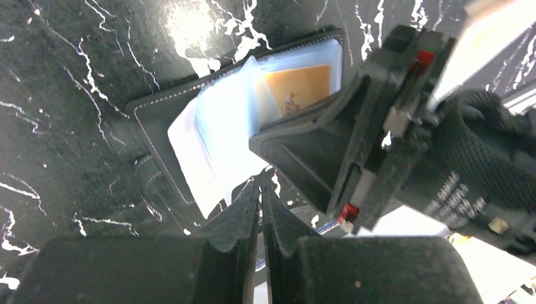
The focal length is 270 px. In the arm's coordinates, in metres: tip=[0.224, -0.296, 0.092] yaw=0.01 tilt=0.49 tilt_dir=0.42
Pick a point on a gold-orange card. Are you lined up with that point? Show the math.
Gold-orange card: pixel (298, 85)
Spot straight below the gripper: (217, 124)
Offset right in the picture ≈ 0.061 m
Offset up in the picture ≈ 0.021 m
Picture right, in the arm's axes = (cos(yaw), sin(yaw)) = (cos(0.01), sin(0.01)) = (1.000, 0.010)
Picture up, in the arm's axes = (-sin(yaw), cos(yaw)) = (-0.010, 1.000)
Move = offset right × picture right + offset up × picture up = 0.061 × (1.000, 0.010) + 0.021 × (-0.010, 1.000) = (0.061, 0.022) m
New position = tip + move = (0.224, -0.296) + (0.061, 0.022) = (0.285, -0.274) m
Length of the move = √(0.061² + 0.022²) = 0.065 m
Lined up (within 0.02 m)? 0.065 ≥ 0.02, so no
